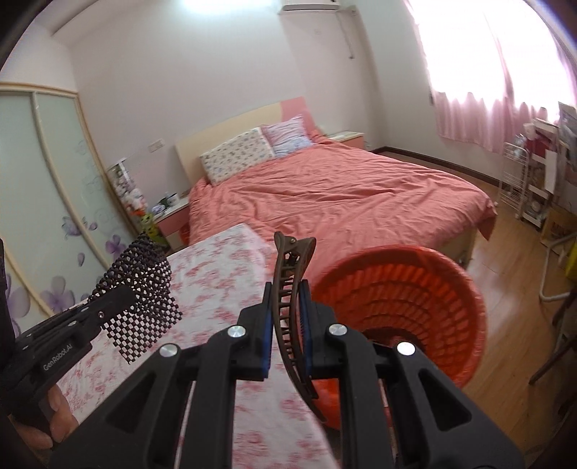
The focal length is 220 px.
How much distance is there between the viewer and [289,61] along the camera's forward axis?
6.443 feet

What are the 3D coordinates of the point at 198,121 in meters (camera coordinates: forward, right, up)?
(1.967, -0.928, 1.193)

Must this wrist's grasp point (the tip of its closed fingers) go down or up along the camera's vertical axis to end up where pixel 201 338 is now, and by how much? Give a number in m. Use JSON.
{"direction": "down", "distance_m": 0.122}

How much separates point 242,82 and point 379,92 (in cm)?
181.4

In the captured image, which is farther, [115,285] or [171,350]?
[115,285]

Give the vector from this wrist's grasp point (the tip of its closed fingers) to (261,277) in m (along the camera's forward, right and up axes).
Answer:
(0.263, -0.047, -0.038)

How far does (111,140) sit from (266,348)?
2.69 meters

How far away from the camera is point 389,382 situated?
2.43 inches

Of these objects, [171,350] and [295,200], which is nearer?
[171,350]

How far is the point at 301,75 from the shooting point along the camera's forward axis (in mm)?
2090

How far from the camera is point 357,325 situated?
435mm

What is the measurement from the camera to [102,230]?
1.51 m

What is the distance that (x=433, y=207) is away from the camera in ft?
2.53

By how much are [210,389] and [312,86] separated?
2828 mm

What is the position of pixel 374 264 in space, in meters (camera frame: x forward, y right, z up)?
(0.367, 0.153, -0.051)

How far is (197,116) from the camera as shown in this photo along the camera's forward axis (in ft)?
6.35

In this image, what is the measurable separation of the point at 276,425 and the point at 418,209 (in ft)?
2.91

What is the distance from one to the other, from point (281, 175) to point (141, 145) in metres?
1.58

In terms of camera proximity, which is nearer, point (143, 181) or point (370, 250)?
point (370, 250)

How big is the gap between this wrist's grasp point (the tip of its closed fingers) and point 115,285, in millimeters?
140

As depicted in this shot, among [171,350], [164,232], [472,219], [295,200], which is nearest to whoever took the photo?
[171,350]

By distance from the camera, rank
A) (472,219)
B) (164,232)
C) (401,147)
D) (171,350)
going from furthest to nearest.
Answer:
(401,147) → (164,232) → (472,219) → (171,350)

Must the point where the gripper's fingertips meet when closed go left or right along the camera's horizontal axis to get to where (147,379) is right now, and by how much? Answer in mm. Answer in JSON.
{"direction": "left", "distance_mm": 48}

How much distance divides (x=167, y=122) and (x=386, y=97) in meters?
2.69

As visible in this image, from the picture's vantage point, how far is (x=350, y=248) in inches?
29.06

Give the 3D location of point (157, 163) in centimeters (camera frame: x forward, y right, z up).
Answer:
(199.4, -138.1, 76.9)

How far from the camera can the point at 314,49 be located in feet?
6.45
